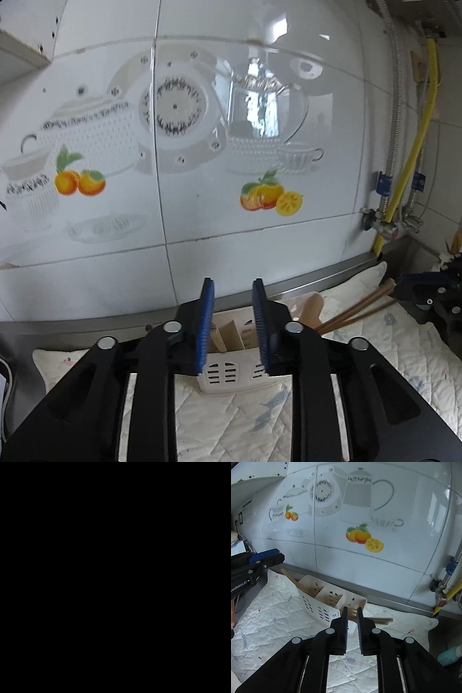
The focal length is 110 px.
How much more distant from the viewpoint is the quilted mat near (x=276, y=604) than the tiled wall near (x=369, y=561)? [millimetres]
Answer:
94
Tell me the depth offset from the slotted wooden utensil near (x=379, y=620) to the white slotted utensil caddy near (x=332, y=600). [millimetres]
Answer:
164
Figure out whether the surface at (x=352, y=506) or the surface at (x=308, y=557) is nearer the camera.
Answer:
surface at (x=352, y=506)
Give me the range from the camera to the surface at (x=383, y=493). [millimetres]
Answer:
175
Tell me the distance from the viewpoint to the surface at (x=375, y=531). [millimetres]
Answer:
238
Depth reading at the surface at (x=420, y=580)? [millimetres]
Answer:
261
